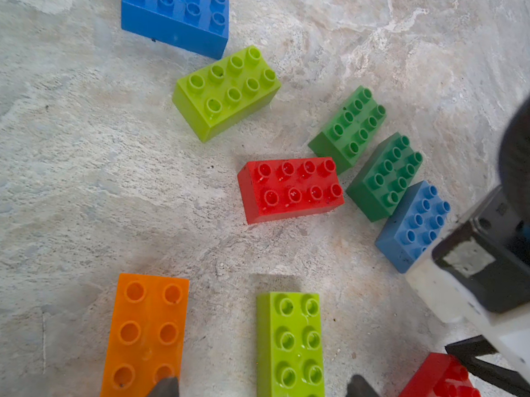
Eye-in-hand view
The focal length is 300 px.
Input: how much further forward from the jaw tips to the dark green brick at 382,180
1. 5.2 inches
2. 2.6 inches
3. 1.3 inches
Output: 1. 5.2 inches
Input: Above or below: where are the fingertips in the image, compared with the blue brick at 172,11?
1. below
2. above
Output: 1. below
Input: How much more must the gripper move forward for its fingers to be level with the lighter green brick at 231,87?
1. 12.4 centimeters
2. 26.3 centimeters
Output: 1. 12.4 centimeters
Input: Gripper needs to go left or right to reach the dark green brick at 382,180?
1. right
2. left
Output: 1. right
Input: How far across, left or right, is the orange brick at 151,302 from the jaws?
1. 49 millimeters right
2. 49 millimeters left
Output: 2. 49 millimeters left
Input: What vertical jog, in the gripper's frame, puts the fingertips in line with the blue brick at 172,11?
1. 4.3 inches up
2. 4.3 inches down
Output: 1. 4.3 inches up
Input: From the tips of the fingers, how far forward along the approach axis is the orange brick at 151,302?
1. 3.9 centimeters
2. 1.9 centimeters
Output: 1. 3.9 centimeters
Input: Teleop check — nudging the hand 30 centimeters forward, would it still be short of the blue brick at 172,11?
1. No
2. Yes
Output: 1. No
